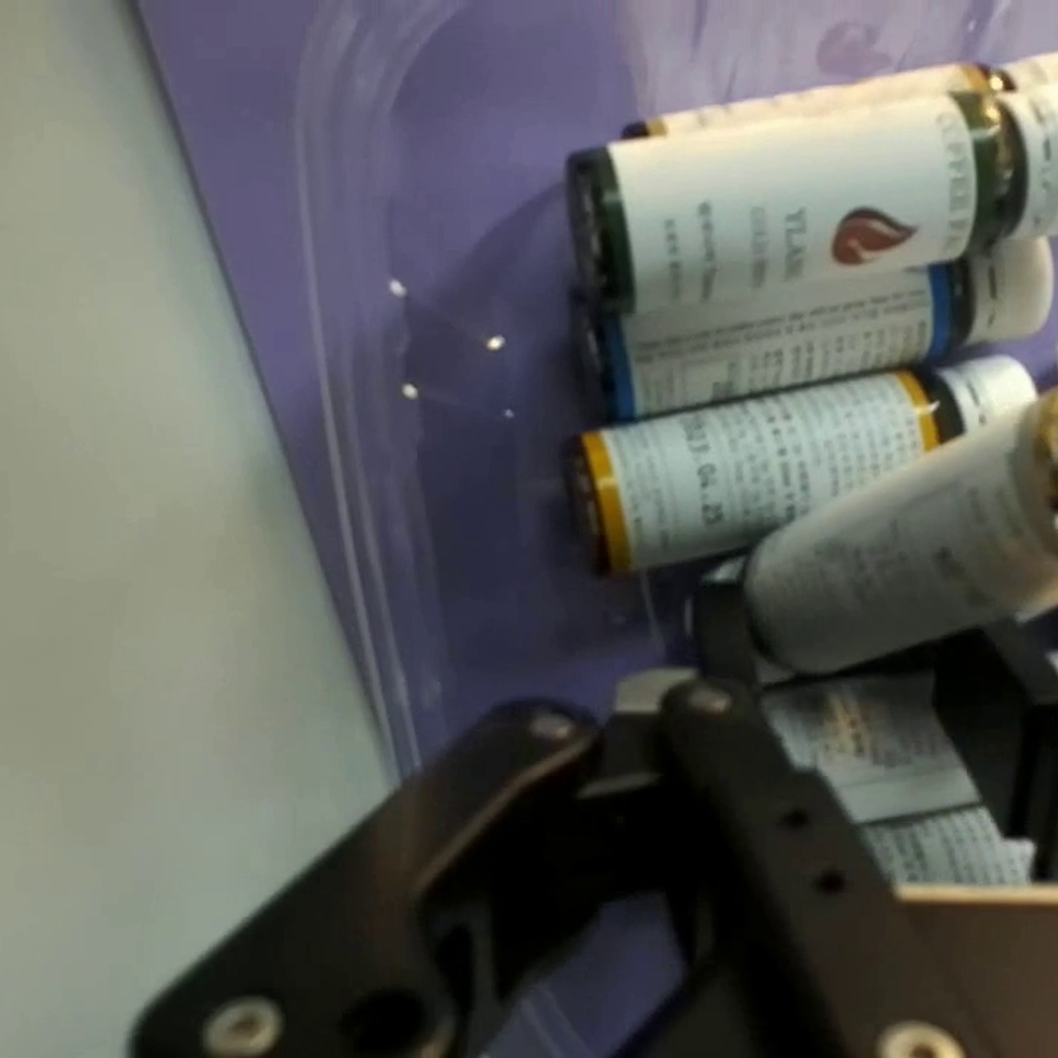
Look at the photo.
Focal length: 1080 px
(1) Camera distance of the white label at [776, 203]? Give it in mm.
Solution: 149 millimeters
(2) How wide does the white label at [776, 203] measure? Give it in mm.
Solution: 22 millimeters
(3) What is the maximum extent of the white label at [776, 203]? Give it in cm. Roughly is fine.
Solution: 5 centimeters
